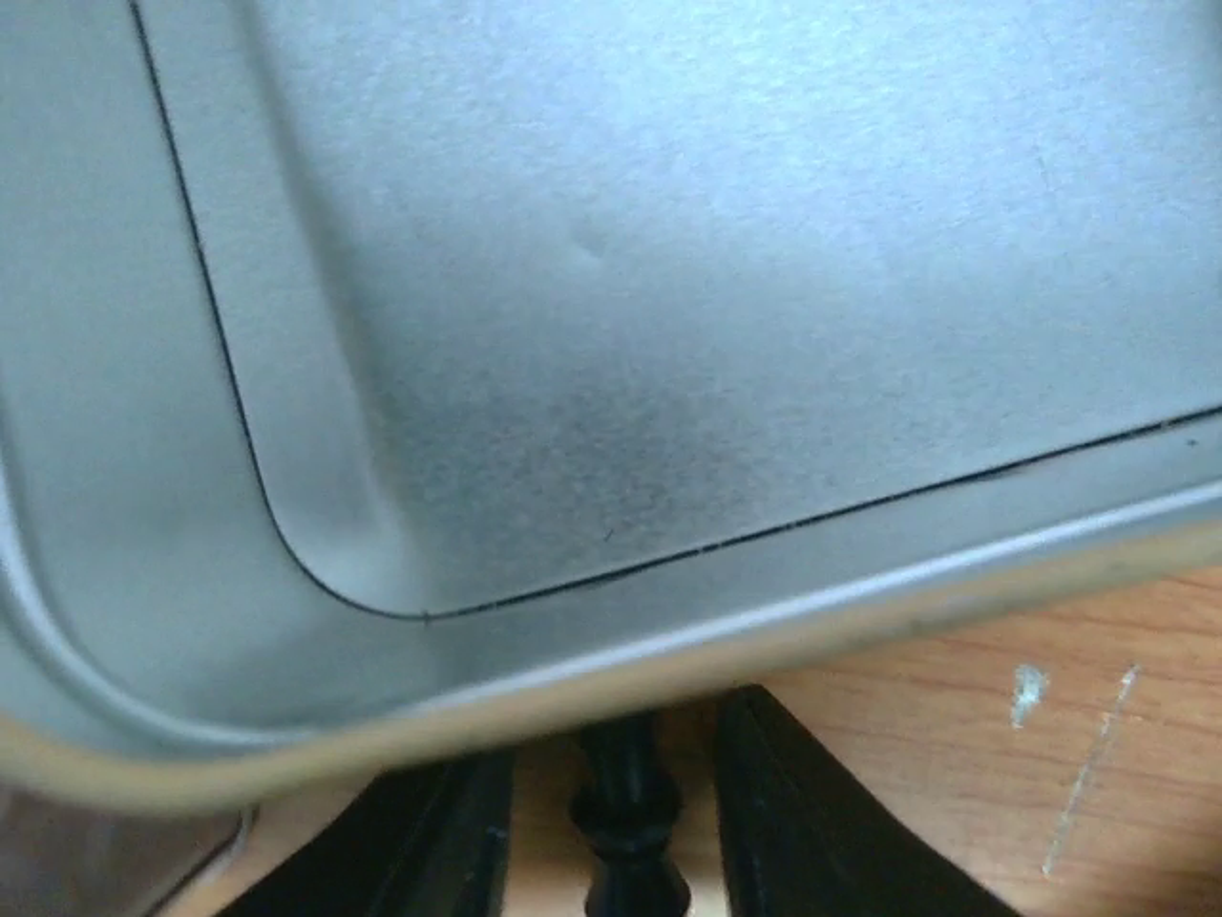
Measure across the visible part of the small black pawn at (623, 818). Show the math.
Real span ≈ 1.3 cm
Edge pixels: (578, 823), (679, 813)
Span in pixels = √((679 − 578)² + (823 − 813)²) = 101 px
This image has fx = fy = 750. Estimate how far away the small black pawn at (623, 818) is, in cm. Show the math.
Distance = focal length × real span / span in pixels = 750 × 1.3 / 101 = 9.7 cm
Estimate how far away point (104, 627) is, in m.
0.09
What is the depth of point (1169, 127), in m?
0.10
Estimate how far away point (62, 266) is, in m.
0.10
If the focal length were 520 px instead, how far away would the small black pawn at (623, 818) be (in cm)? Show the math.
Distance = focal length × real span / span in pixels = 520 × 1.3 / 101 = 6.7 cm
